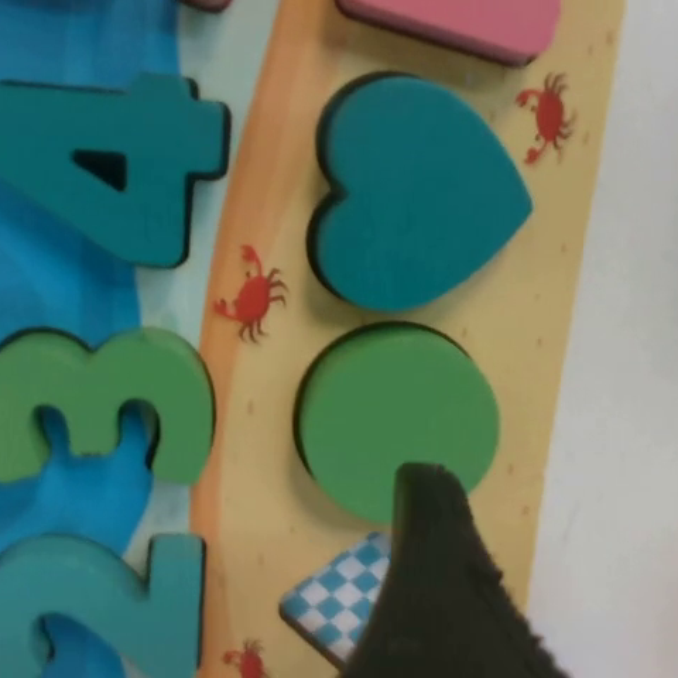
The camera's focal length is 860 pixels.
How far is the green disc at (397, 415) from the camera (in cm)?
14.1
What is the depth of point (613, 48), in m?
0.138
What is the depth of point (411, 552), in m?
0.087
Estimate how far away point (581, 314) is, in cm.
14.8
